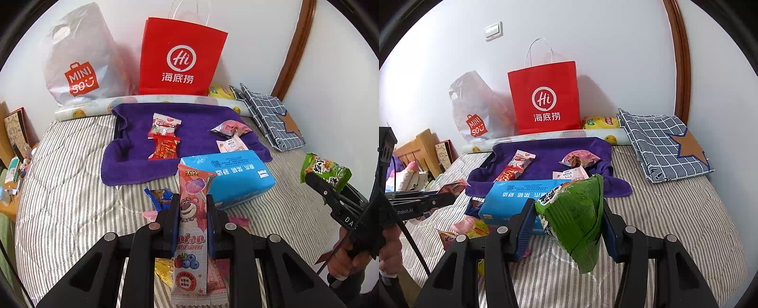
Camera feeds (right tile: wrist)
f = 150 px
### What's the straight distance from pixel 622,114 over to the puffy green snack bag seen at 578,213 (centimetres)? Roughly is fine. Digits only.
43

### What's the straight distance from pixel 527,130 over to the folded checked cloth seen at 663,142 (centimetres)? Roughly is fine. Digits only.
47

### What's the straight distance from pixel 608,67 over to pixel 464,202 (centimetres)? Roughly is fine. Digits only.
66

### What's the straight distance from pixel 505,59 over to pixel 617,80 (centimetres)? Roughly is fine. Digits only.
48

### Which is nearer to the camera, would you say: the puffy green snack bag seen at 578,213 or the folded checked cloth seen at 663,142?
puffy green snack bag

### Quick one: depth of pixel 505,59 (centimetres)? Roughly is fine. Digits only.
46

